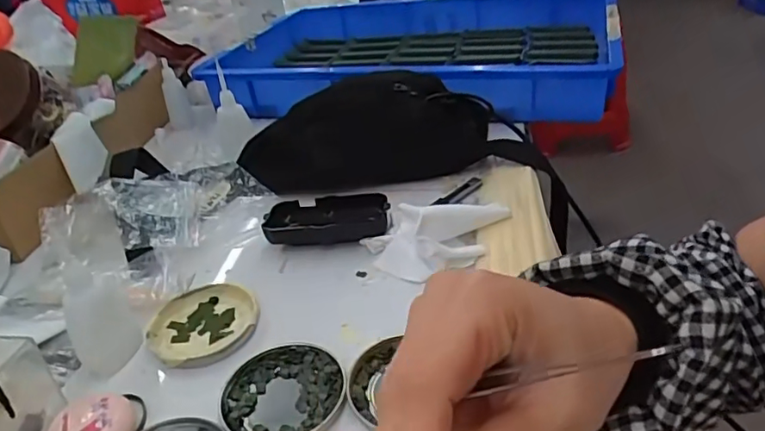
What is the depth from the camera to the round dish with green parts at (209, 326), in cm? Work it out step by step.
Edges: (150, 350), (257, 302)
Physical size parallel to the image plane ≈ 8.9 cm
Apparent size = √((257 - 150)² + (350 - 302)²) = 117 px
Focal length ≈ 560 px
Depth = focal length × physical size / apparent size = 560 × 8.9 / 117 = 42.6 cm
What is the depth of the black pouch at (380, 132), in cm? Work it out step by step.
Edges: (243, 148), (492, 113)
Physical size parallel to the image plane ≈ 26.8 cm
Apparent size = √((492 - 243)² + (148 - 113)²) = 251 px
Depth = focal length × physical size / apparent size = 560 × 26.8 / 251 = 59.8 cm
